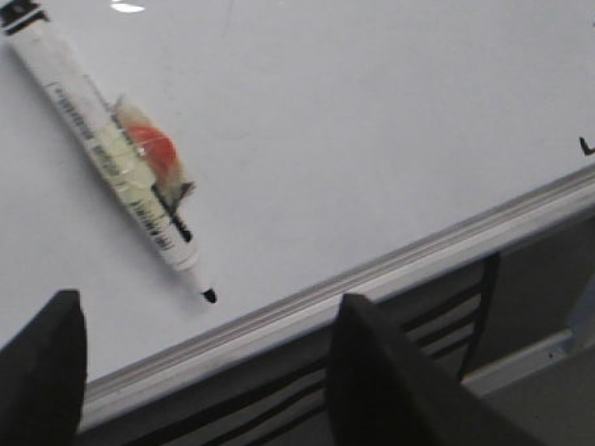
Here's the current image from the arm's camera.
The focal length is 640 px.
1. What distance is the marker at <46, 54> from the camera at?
about 21.5 cm
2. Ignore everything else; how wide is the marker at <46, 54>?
about 1.6 cm
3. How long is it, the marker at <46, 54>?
about 13.7 cm
